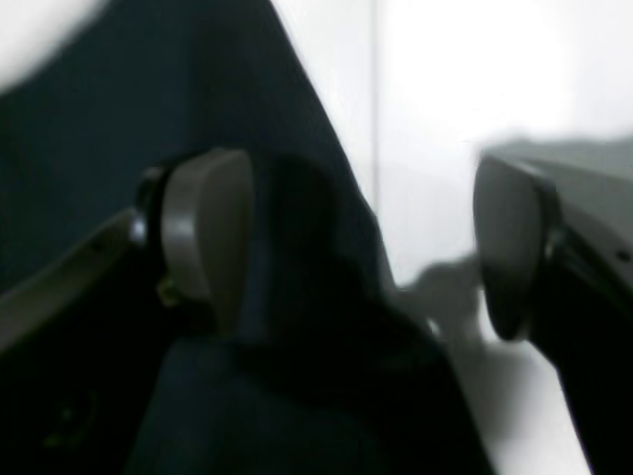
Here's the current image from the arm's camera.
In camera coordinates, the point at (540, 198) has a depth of seven centimetres.
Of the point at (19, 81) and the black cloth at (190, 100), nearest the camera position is the black cloth at (190, 100).
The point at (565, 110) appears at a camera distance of eleven centimetres.
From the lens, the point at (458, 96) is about twelve centimetres away.
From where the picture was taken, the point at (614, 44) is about ten centimetres away.
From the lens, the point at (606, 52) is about ten centimetres away.
